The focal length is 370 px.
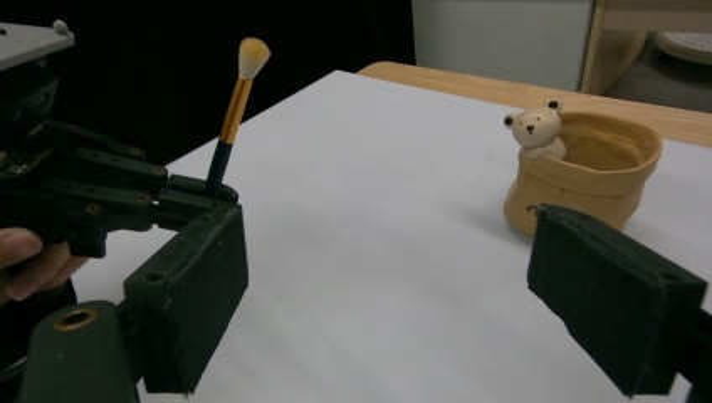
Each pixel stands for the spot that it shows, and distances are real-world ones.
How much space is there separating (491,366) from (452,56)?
1.63m

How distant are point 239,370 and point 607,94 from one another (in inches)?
68.85

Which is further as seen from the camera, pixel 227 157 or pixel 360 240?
pixel 360 240

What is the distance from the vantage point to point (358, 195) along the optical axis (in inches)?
14.25

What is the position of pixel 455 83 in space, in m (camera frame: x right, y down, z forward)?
(0.150, -0.175, 0.541)

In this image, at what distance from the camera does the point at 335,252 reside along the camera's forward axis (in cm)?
31.0

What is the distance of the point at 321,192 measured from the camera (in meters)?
0.38

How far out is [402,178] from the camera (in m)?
0.37

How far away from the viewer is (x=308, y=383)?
0.755ft

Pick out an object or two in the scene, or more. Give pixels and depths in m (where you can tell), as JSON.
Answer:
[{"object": "pot", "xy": [588, 172], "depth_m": 0.212}, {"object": "brush", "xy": [232, 104]}]

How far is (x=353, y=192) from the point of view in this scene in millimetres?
367

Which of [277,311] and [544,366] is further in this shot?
[277,311]

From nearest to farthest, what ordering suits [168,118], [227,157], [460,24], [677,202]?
1. [227,157]
2. [677,202]
3. [168,118]
4. [460,24]

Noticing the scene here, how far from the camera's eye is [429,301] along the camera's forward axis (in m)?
0.26

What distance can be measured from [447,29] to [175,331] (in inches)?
68.09

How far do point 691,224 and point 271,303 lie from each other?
1.021ft

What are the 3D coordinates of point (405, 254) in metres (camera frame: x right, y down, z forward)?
(0.040, 0.043, 0.292)

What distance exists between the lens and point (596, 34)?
1.23 metres
